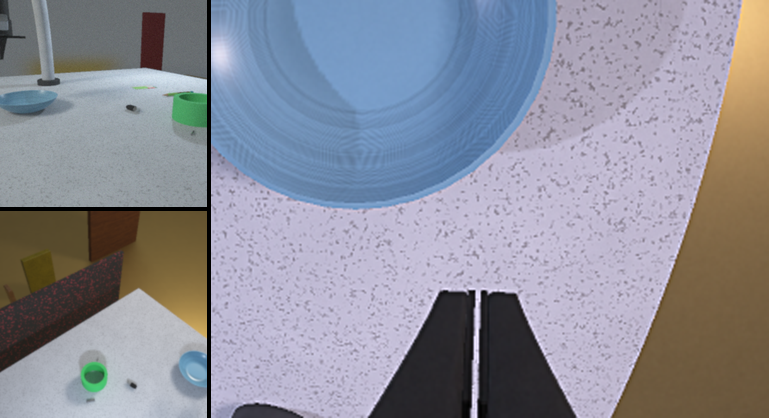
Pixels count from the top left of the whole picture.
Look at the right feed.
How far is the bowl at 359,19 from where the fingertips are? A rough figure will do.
approx. 14 centimeters

